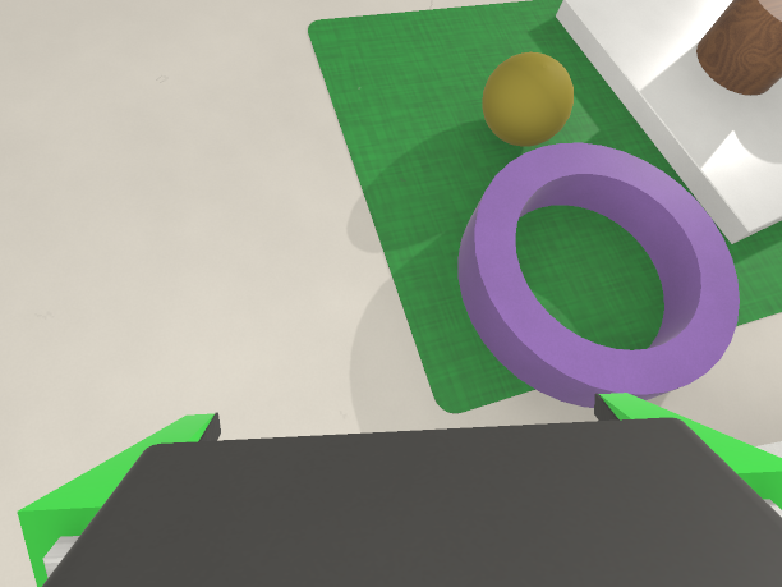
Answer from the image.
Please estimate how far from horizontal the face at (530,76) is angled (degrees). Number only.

22

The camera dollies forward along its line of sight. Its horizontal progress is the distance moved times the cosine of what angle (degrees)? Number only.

65

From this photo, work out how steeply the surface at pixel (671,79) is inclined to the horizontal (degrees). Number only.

0

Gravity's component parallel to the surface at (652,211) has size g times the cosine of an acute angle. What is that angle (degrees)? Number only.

0

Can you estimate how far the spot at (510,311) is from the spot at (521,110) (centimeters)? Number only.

9

